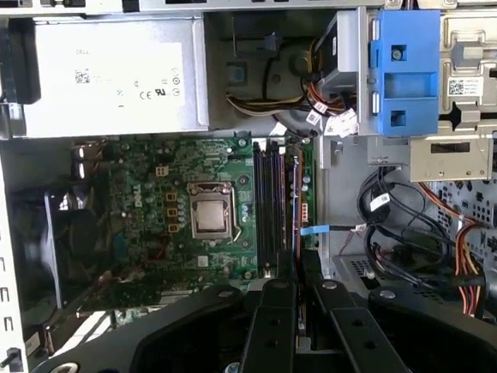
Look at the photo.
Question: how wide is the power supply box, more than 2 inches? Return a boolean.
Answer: true

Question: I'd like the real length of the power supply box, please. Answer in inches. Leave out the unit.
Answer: 4.5

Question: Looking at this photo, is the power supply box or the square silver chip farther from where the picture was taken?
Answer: square silver chip

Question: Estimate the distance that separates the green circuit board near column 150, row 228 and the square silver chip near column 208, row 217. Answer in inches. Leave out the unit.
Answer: 2.8

